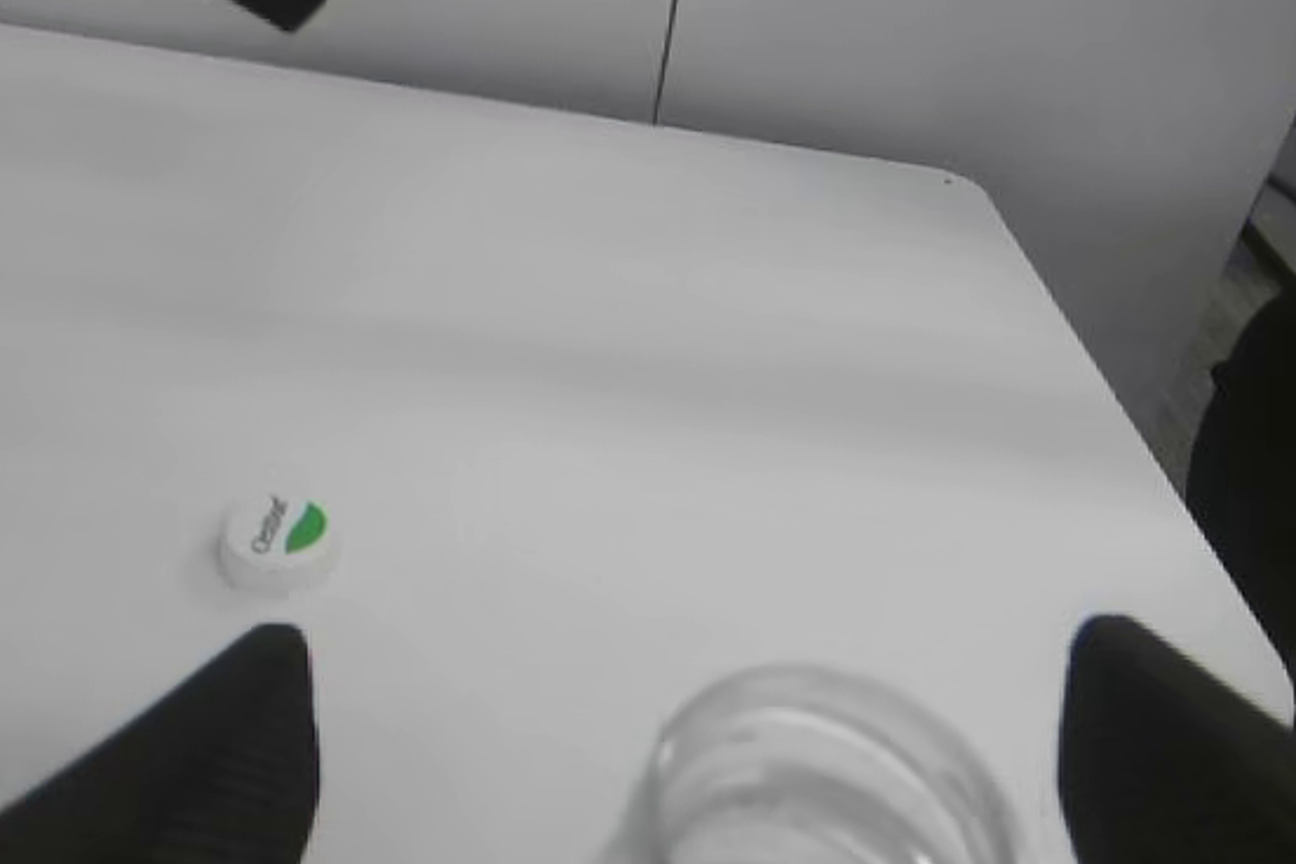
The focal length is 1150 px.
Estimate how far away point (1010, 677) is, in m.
0.343
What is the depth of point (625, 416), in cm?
41.6
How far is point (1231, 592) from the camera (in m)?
0.393
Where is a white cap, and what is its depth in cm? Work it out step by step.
Location: (280, 543)
Opposite edges: (221, 543), (336, 543)
Size in pixels = 336 - 221 = 115 px
Real size ≈ 3.0 cm
Depth = focal length · real size / size in pixels = 1150 · 3.0 / 115 = 30.0 cm
